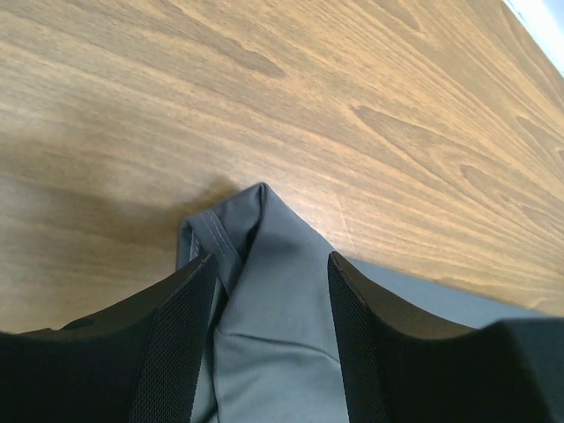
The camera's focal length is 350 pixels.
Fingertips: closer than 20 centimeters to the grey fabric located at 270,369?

yes

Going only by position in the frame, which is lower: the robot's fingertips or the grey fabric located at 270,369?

the grey fabric located at 270,369

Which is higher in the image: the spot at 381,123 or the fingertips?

the spot at 381,123

